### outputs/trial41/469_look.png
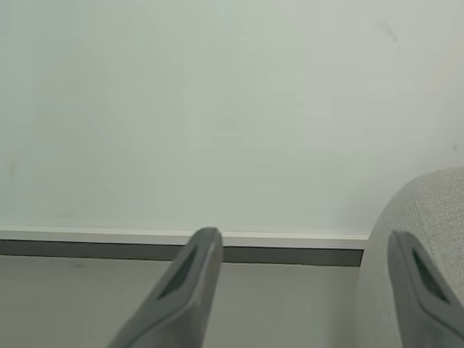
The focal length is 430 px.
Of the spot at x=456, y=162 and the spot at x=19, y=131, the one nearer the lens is the spot at x=456, y=162.
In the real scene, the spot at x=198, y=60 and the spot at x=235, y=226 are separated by 29.9 cm, point to point.
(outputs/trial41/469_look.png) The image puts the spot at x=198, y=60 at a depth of 66.5 cm.
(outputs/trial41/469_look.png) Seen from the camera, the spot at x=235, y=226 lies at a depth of 79.2 cm.
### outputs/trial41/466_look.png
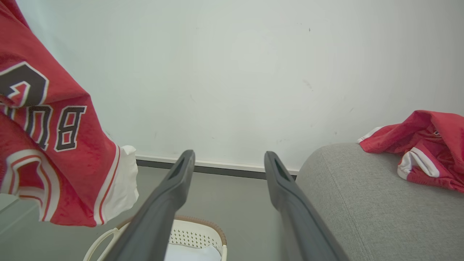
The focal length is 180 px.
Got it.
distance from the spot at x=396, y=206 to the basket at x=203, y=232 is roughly 41.9 cm
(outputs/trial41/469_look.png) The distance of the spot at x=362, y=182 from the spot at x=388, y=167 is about 5.1 cm.
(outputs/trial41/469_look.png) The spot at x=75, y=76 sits 71.7 cm from the camera.
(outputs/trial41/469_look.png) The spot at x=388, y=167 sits 68.1 cm from the camera.
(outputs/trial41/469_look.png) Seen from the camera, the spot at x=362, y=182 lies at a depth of 70.2 cm.
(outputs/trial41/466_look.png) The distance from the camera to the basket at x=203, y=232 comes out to 47.6 cm.
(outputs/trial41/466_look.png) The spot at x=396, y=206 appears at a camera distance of 24.9 cm.
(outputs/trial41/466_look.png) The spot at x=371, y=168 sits 32.6 cm from the camera.
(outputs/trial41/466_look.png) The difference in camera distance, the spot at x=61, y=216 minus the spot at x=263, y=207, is -44.4 cm.
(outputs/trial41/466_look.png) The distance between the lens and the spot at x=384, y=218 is 24.1 cm.
